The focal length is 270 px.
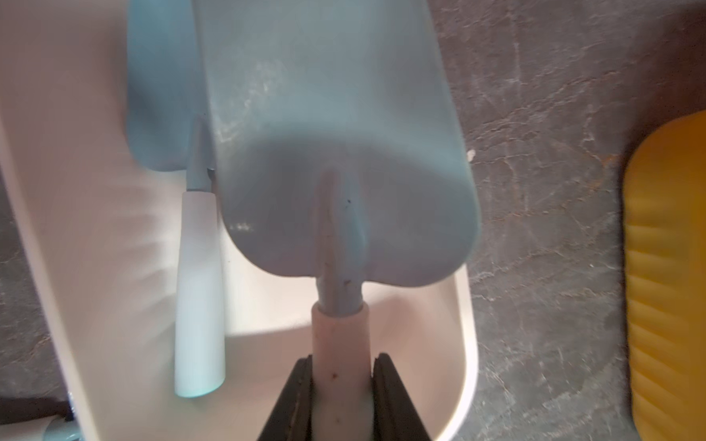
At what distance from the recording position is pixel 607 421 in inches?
8.04

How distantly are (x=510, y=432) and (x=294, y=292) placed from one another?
7.18 inches

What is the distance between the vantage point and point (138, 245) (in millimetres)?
141

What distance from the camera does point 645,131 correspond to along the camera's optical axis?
18.6 centimetres

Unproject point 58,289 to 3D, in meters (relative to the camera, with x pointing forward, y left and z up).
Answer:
(0.099, 0.114, -0.025)

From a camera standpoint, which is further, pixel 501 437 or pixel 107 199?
pixel 501 437

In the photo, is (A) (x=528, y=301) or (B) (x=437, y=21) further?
(A) (x=528, y=301)

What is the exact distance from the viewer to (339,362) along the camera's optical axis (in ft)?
0.241

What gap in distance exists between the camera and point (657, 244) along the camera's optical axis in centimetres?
16.4

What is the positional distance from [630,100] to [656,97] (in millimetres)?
18

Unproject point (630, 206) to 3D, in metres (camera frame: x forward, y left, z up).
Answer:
(0.178, -0.177, 0.009)

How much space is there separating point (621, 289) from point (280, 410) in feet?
0.792

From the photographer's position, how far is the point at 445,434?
124mm

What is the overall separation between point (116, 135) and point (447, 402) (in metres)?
0.214

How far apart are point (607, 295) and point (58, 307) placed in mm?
307

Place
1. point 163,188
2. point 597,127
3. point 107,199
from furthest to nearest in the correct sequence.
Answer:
point 597,127
point 163,188
point 107,199

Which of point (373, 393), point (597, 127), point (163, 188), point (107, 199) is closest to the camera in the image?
point (373, 393)

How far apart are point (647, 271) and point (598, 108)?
101mm

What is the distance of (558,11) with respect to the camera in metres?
0.173

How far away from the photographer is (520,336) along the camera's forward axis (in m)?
0.192

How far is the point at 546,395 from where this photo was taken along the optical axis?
7.79 inches

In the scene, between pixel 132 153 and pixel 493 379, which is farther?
pixel 493 379

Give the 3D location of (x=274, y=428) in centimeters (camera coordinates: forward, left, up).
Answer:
(6.4, 1.9, -4.6)
